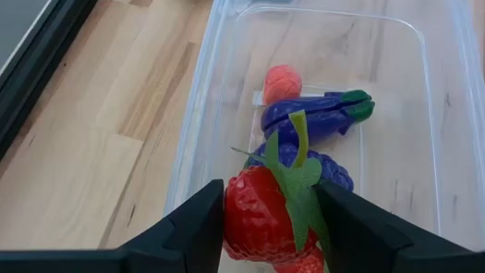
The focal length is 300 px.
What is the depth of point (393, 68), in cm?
23.0
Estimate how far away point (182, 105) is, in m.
0.225
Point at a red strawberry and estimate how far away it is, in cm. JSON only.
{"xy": [258, 223], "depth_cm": 9.0}
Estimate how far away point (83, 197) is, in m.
0.203
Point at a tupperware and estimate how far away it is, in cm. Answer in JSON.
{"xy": [369, 29], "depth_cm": 24.4}
